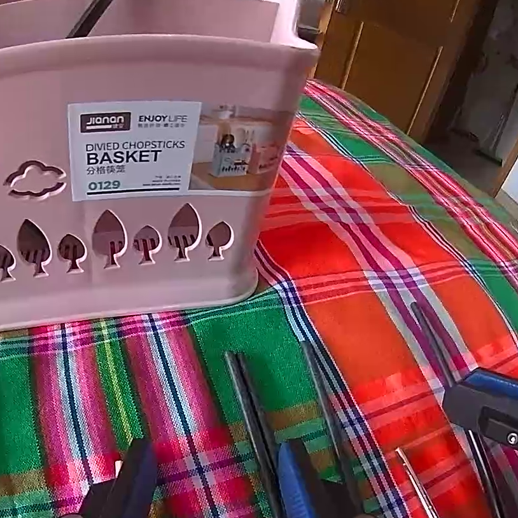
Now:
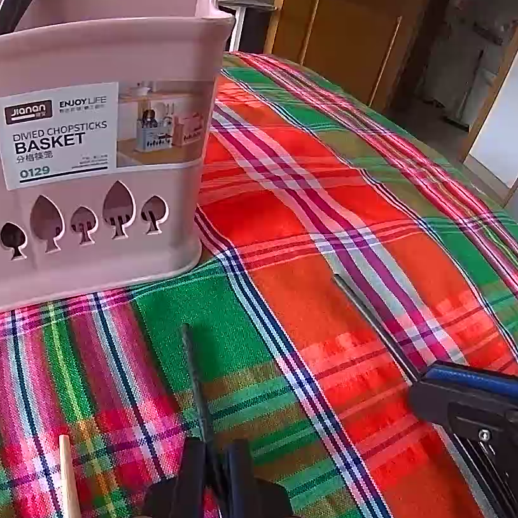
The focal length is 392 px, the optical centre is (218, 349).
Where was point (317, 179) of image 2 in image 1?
[369, 213]
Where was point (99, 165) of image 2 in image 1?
[171, 185]
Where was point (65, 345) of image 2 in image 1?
[118, 366]
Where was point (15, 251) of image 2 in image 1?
[72, 264]
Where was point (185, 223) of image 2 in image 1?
[246, 251]
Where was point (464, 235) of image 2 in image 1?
[505, 279]
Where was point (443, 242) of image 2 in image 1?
[486, 285]
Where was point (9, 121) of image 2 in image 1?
[83, 129]
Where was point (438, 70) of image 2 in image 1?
[475, 102]
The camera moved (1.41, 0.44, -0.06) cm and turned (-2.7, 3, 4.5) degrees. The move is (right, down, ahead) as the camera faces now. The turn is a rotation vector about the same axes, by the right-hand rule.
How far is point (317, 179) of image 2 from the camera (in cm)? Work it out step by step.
In image 1: (369, 213)
Lens distortion: too large to triangulate
Estimated depth ≈ 23.2 cm
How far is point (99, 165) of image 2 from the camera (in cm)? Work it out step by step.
In image 1: (171, 185)
Lens distortion: too large to triangulate
Estimated depth ≈ 11.8 cm
